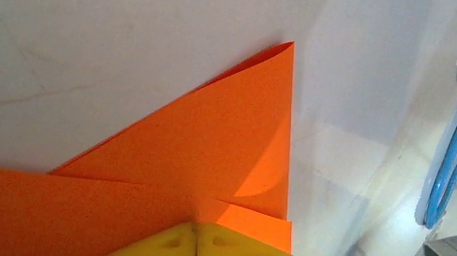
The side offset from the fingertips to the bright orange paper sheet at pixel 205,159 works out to 2 millimetres to the right.
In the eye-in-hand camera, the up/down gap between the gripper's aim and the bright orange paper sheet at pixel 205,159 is 23 millimetres up.
